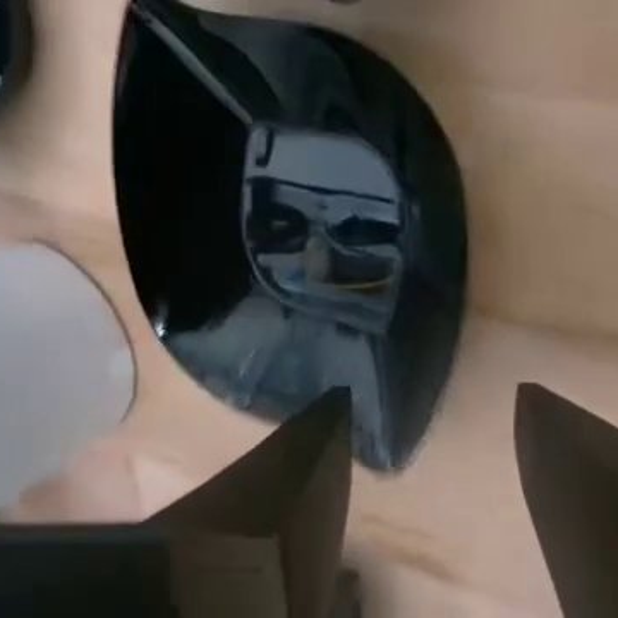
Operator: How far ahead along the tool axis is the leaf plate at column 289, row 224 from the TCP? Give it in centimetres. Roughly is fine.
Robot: Estimated 2 cm.
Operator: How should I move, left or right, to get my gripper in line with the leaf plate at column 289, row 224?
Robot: left
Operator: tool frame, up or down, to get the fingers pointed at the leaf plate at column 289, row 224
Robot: Shift up.
